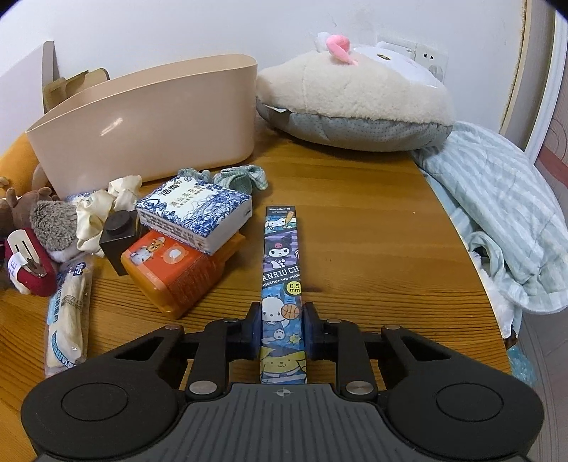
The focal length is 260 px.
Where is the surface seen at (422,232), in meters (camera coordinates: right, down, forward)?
(0.131, -0.015, 0.226)

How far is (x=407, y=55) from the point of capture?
0.397 meters

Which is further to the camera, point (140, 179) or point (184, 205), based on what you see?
point (140, 179)

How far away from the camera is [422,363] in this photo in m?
0.063

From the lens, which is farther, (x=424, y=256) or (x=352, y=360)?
(x=424, y=256)

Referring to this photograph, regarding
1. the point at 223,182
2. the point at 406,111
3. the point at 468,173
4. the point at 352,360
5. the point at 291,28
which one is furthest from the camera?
the point at 291,28

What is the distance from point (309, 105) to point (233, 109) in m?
0.084

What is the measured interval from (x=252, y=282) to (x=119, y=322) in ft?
0.341

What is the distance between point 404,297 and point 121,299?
21.3 cm

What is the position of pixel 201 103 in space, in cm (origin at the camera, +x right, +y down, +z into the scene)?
(-7.9, -14.0, 21.8)

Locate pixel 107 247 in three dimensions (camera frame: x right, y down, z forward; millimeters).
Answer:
(-130, -1, 164)

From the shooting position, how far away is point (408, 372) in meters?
0.060

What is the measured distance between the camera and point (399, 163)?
317 mm

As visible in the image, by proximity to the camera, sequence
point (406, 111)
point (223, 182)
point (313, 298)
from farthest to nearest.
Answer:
1. point (406, 111)
2. point (223, 182)
3. point (313, 298)

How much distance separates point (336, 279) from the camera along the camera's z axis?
0.190 meters

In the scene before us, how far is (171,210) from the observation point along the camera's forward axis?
0.475 feet

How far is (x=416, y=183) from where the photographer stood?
0.286 meters

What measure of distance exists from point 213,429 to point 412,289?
0.592 ft

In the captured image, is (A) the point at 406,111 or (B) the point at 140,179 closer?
(B) the point at 140,179

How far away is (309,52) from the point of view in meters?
0.279

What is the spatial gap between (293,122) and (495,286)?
0.316 meters

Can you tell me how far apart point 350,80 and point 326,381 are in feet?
0.886

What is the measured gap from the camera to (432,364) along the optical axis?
0.061m
